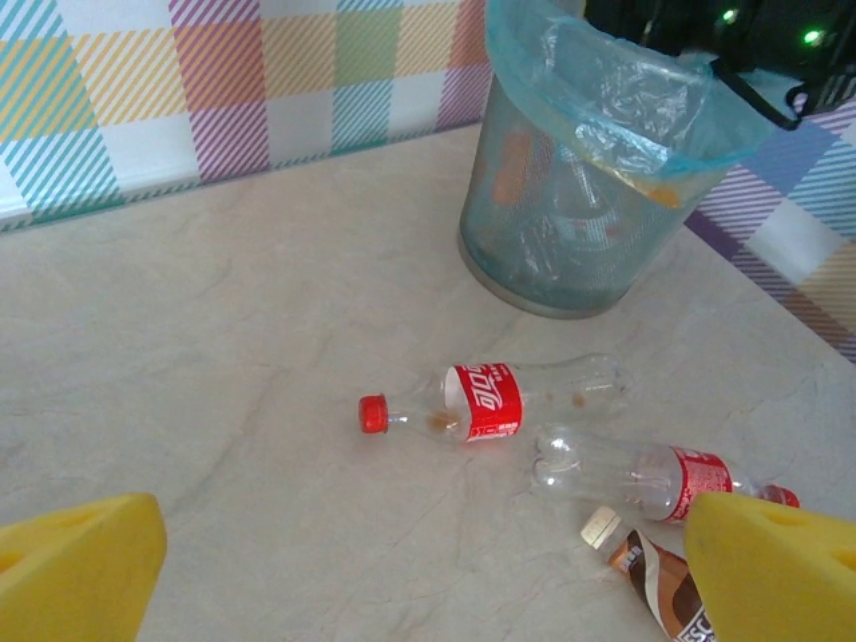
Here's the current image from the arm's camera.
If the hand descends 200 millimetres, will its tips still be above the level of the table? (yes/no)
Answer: yes
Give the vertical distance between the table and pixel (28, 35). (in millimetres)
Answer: 168
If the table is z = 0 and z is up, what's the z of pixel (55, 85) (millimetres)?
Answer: 124
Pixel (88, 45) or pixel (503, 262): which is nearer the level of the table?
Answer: pixel (503, 262)
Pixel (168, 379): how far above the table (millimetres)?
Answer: 0
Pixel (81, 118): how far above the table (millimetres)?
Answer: 90
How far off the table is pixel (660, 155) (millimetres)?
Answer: 231
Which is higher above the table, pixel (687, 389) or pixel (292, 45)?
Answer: pixel (292, 45)
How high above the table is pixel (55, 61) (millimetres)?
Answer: 145
